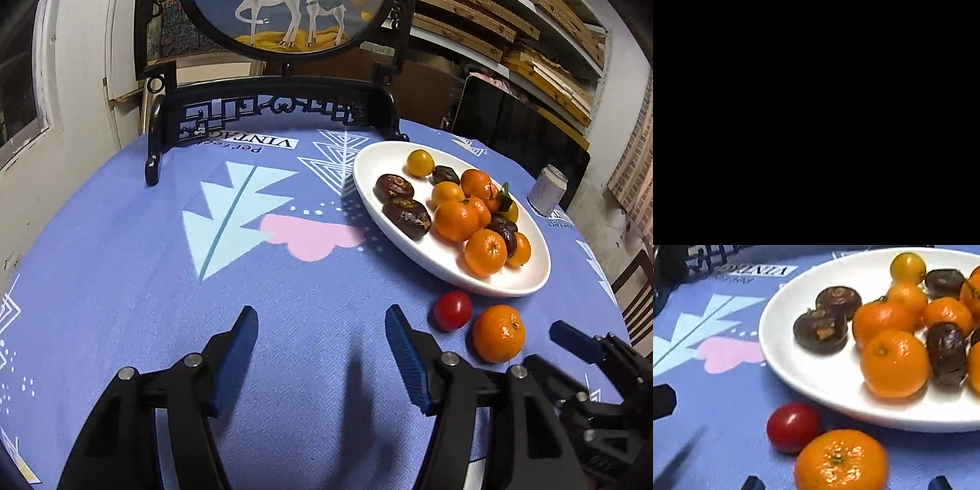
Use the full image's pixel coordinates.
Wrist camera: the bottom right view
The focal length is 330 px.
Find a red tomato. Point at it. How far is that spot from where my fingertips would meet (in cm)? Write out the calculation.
Where the fingertips would meet: at (847, 487), depth ≈ 12.9 cm
Red tomato: at (793, 427), depth ≈ 17.8 cm
Forward = object depth − fingertip depth = 17.8 − 12.9 = 4.9 cm
Right of the fingertips ≈ -3.0 cm
Down from the fingertips ≈ -2.0 cm
Total distance = √(forward² + right² + down²) = √(4.9² + (-3.0)² + (-2.0)²) = 6.1 cm
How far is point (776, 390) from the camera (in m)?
0.236
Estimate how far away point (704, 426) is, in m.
0.218
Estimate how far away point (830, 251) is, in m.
0.446
